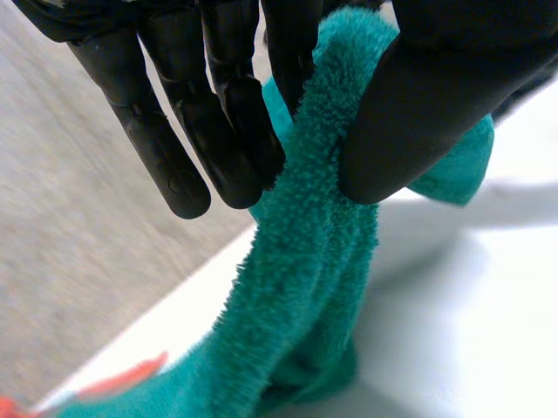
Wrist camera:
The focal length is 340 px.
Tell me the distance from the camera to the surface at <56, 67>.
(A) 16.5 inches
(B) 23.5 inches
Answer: B
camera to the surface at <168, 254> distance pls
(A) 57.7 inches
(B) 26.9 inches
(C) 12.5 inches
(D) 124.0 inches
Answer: B
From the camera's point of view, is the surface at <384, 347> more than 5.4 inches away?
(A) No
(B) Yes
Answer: B
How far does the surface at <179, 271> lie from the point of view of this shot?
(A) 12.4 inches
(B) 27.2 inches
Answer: B
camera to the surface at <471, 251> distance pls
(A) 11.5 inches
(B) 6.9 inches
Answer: A
